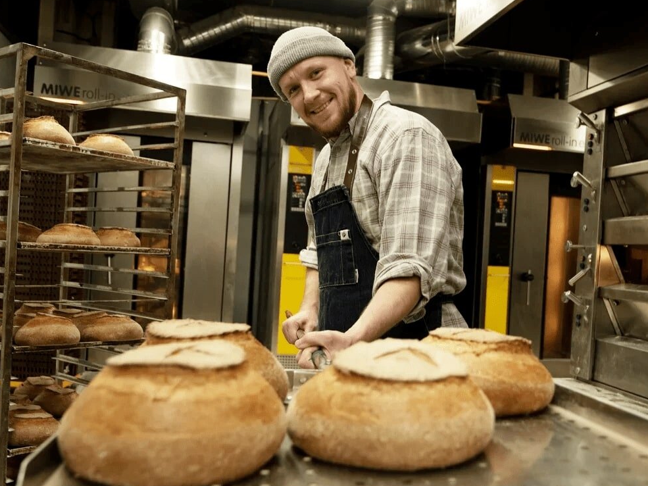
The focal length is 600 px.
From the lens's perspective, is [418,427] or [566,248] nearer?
[418,427]

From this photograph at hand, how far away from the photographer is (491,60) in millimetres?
5316

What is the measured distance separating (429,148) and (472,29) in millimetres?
926

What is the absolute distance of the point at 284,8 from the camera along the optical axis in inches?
243

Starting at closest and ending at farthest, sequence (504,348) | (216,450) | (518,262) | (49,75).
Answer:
(216,450) < (504,348) < (49,75) < (518,262)

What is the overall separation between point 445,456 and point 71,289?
3.99m

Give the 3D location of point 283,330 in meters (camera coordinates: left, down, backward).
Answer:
(0.10, 0.22, -1.51)

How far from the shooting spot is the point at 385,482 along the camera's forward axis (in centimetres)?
70

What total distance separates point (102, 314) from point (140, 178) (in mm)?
2201

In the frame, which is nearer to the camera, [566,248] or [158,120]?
[566,248]

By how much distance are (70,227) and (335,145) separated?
1229 mm

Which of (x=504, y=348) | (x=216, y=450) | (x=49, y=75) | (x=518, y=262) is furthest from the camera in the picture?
(x=518, y=262)

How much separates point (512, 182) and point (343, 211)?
3.78m

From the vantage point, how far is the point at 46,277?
13.7 feet

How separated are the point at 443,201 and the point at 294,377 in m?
0.55

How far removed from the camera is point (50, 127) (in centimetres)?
220

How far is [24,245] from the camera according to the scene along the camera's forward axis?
2029 millimetres

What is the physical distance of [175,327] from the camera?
0.90 m

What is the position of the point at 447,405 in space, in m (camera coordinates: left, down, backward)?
(-0.16, 0.21, -0.76)

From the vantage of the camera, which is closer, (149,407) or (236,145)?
(149,407)

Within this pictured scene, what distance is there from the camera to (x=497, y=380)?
0.93 metres

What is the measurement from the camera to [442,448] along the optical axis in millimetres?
726

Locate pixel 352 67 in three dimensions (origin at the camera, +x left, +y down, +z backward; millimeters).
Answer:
(-77, -459, -1587)
